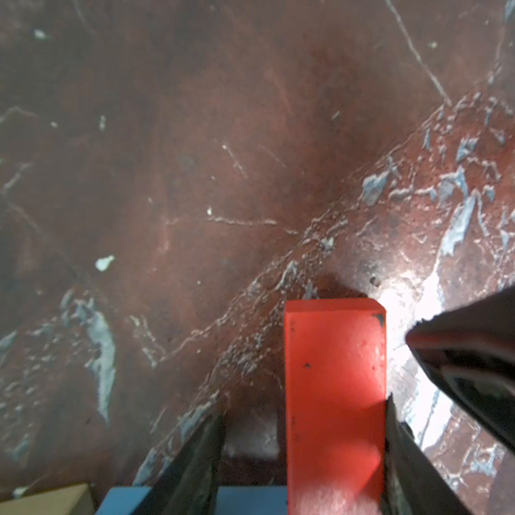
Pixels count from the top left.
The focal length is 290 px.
to point at the red block at [335, 330] how must the gripper move in left right and up down
Use cm. Tell me briefly.
1.0 cm right and 3.5 cm up to line up with the red block at [335, 330].
to point at the light-blue block at [248, 503] how must the gripper move in left right and up down
Use cm. Tell me briefly.
1.6 cm left and 2.0 cm down to line up with the light-blue block at [248, 503].
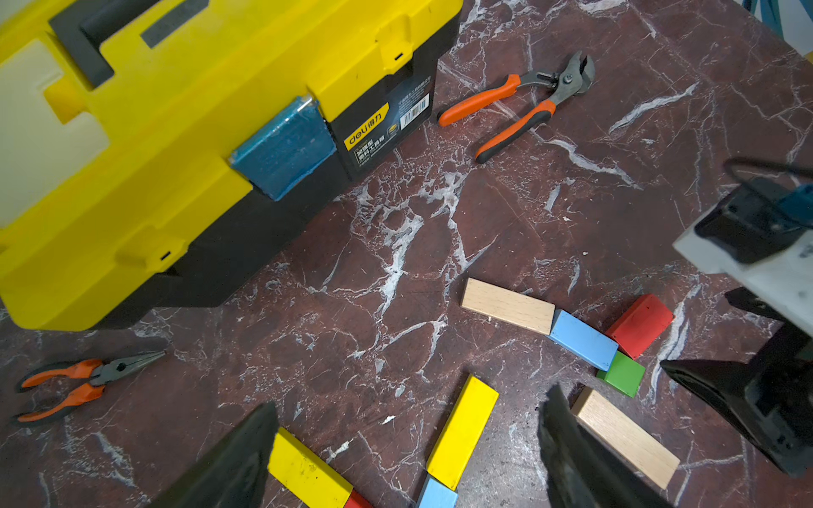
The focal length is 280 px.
to point at the big pliers at [571, 81] how must the gripper move in left right and up down
Use cm. Tell me briefly.
19.9 cm right and 10.5 cm up to line up with the big pliers at [571, 81].
to point at the yellow toolbox at [153, 202] how must the gripper move in left right and up down
Use cm. Tell me briefly.
14.7 cm left and 3.8 cm up to line up with the yellow toolbox at [153, 202].
